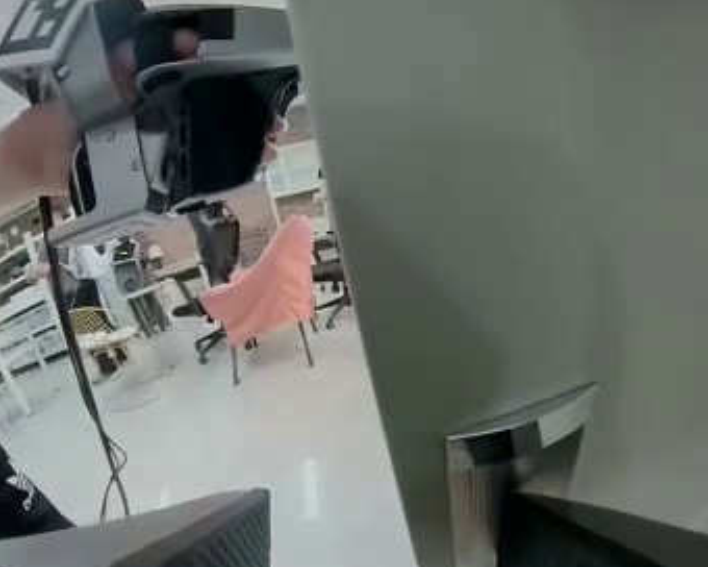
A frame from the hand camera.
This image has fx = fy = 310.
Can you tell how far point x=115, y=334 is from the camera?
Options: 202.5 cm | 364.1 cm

202.5 cm

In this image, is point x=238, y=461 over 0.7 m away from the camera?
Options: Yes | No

Yes

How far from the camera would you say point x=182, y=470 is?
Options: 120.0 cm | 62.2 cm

120.0 cm

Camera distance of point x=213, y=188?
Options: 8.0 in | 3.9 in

8.0 in

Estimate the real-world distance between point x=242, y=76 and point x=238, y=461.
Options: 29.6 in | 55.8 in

55.8 in

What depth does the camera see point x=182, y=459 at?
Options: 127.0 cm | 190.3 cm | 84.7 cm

127.0 cm

